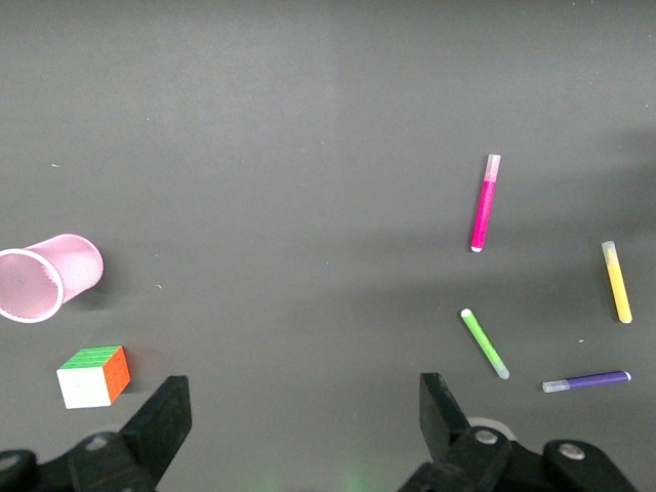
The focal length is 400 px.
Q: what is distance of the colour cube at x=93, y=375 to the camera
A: 20.7in.
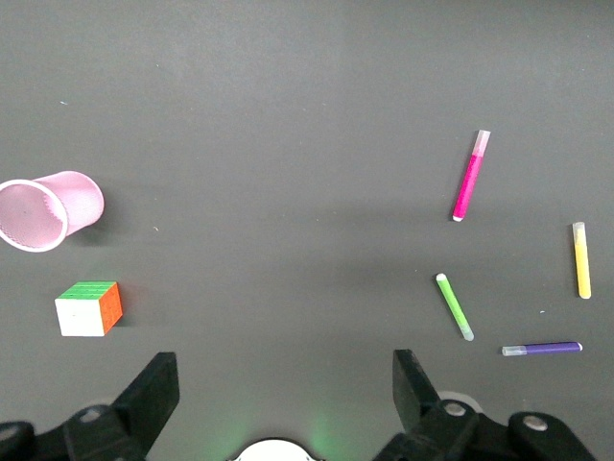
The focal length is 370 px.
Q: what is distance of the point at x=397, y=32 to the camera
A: 18.7in.
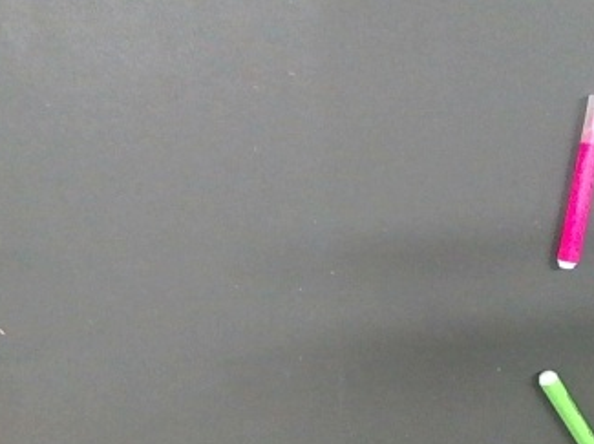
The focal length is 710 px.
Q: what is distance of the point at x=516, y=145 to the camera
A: 21.0in.
